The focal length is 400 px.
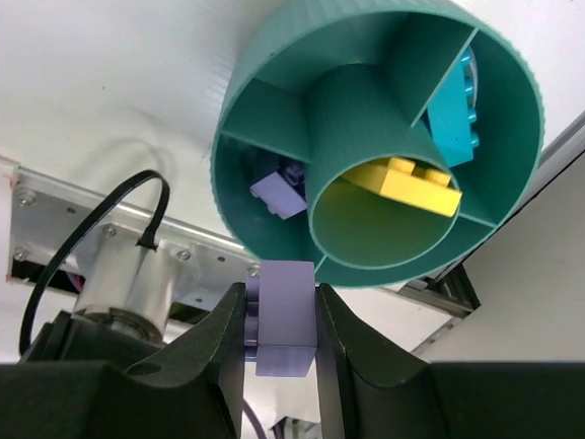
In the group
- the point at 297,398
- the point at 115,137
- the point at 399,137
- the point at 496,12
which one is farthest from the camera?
the point at 297,398

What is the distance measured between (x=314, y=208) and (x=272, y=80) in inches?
3.44

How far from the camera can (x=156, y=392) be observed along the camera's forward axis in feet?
0.140

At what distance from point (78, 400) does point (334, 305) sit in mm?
87

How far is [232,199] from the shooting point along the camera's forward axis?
20.9cm

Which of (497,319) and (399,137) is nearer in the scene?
(399,137)

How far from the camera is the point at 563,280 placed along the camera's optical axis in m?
0.317

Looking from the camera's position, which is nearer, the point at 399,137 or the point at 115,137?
the point at 399,137

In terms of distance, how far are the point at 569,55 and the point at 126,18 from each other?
26.2cm

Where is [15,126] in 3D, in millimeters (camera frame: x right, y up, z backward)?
(-184, 62, -262)

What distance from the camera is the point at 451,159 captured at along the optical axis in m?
0.217

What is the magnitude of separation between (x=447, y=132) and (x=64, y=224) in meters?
0.266

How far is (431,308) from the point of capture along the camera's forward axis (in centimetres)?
38.9

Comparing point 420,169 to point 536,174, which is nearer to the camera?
point 420,169

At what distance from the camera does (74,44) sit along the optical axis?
0.755 ft

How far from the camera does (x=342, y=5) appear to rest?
0.146 m

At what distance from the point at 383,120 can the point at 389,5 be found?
0.143ft

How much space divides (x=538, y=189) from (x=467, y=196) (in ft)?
0.607

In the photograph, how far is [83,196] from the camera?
296 mm

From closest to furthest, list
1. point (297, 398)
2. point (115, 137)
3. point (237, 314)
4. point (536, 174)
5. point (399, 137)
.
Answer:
1. point (237, 314)
2. point (399, 137)
3. point (115, 137)
4. point (536, 174)
5. point (297, 398)

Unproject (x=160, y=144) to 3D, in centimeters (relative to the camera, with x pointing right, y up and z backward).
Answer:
(-9.1, 5.2, -27.5)

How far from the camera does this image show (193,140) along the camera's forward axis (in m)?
0.274

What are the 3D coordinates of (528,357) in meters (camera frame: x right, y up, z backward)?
(0.194, -0.113, -0.324)
